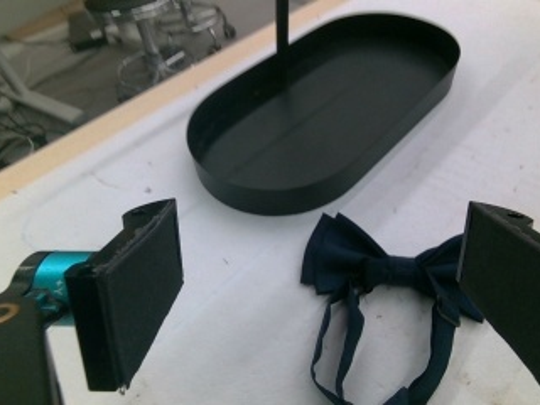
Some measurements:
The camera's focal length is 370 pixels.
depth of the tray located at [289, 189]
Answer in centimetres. Depth: 25.4 centimetres.
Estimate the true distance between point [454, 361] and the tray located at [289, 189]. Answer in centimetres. It's about 14.3 centimetres.
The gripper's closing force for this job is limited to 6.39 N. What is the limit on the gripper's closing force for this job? The closing force is limited to 6.39 N.
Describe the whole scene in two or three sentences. A dark blue bow tie with a strap lies on a white tabletop between two black gripper fingers. Behind it is a black oval tray with a thin upright post. In the background, past the table's wooden edge, are the metal bases of stools or chairs and some cables on a grey floor.
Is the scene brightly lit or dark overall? Bright
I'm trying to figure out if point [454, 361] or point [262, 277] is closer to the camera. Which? Point [454, 361] is closest.
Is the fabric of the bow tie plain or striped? Plain
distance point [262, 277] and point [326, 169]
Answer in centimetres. I'd say 10.9 centimetres.
